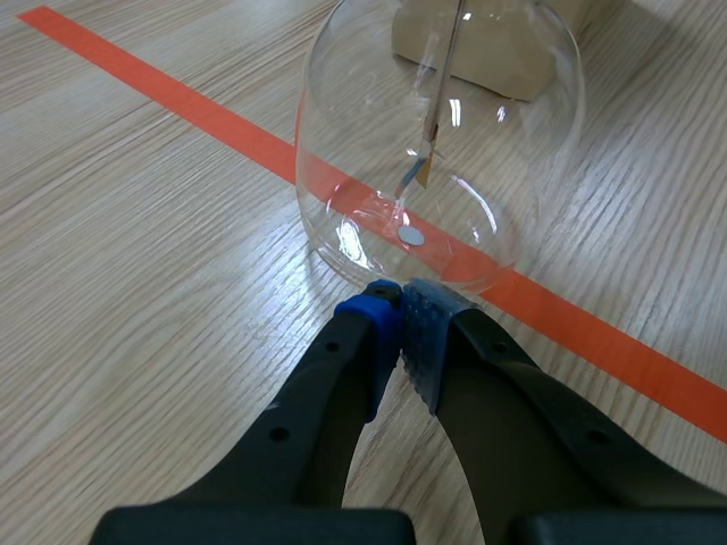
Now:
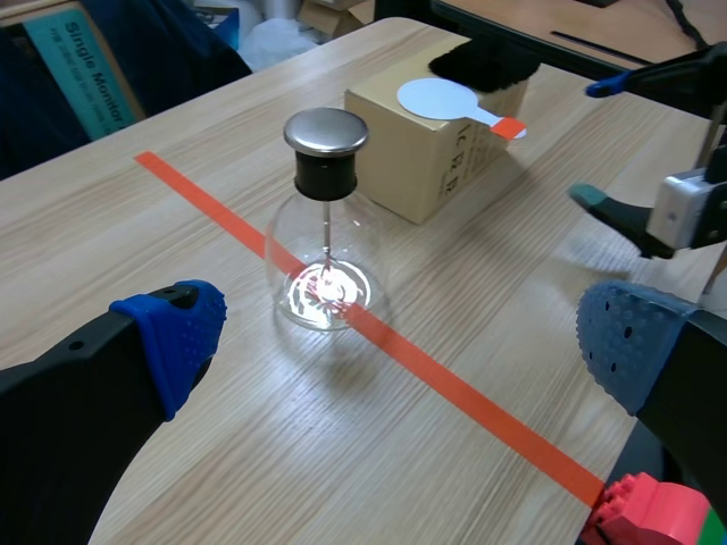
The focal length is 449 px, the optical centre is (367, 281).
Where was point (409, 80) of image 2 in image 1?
out of view
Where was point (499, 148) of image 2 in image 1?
out of view
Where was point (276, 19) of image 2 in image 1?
out of view
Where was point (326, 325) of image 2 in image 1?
hidden
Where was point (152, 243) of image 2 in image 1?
[55, 153]
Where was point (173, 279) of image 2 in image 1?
[98, 218]
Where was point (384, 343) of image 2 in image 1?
[541, 319]
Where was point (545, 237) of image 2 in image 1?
out of view
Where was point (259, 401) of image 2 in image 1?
hidden
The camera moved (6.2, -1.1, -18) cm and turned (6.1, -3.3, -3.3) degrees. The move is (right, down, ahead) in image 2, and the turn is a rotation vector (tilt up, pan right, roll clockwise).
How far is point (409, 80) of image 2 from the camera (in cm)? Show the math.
Match in image 1: out of view, so can't triangulate
Depth by eye ≈ 40.1 cm
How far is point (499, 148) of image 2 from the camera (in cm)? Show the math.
Match in image 1: out of view, so can't triangulate
Depth by eye ≈ 49.2 cm
